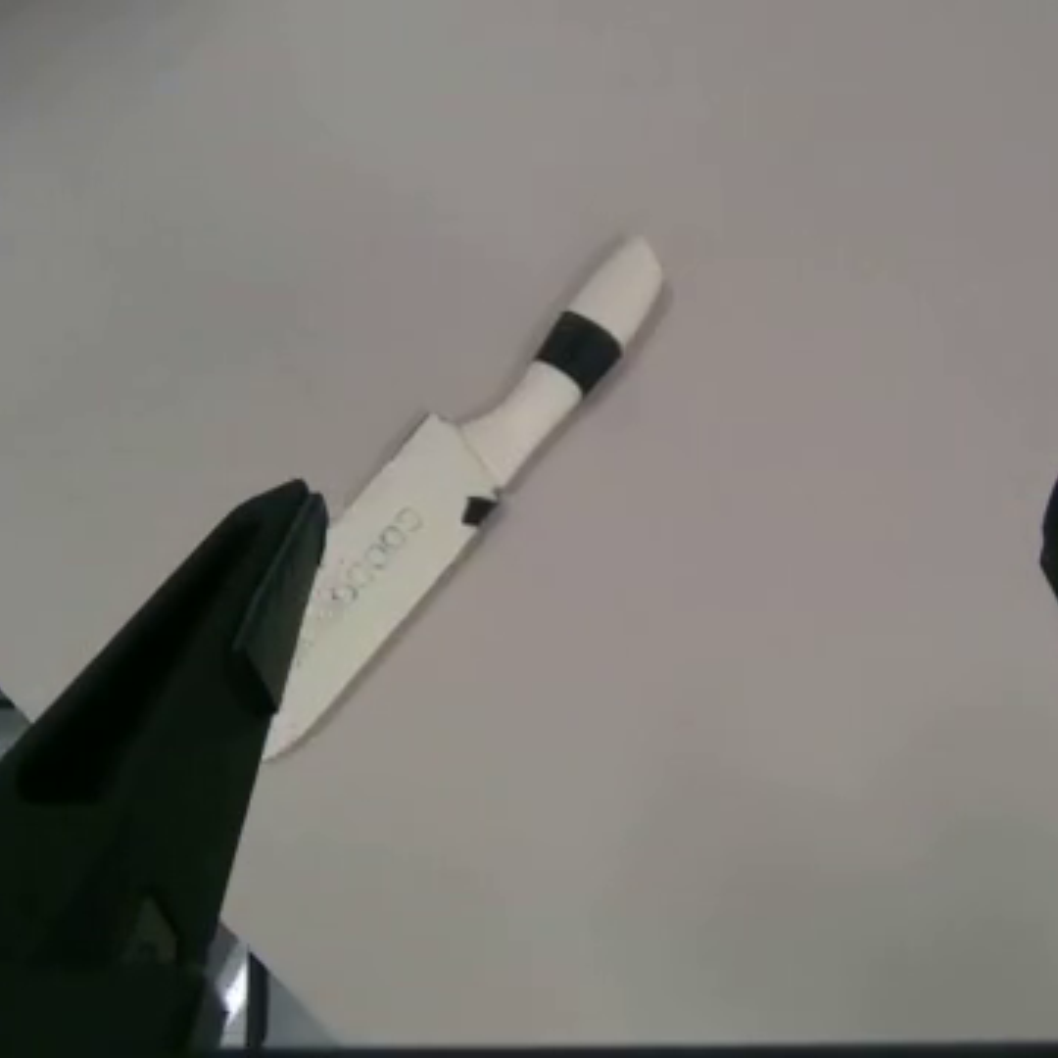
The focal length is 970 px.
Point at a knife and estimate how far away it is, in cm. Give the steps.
Position in the image: (407, 527)
Opposite edges: (399, 451), (483, 523)
Size in pixels = √((483 − 399)² + (523 − 451)²) = 111 px
Real size ≈ 3.9 cm
Depth = focal length × real size / size in pixels = 970 × 3.9 / 111 = 34.1 cm
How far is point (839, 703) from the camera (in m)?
0.351
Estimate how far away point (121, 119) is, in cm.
34.8
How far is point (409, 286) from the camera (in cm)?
35.2
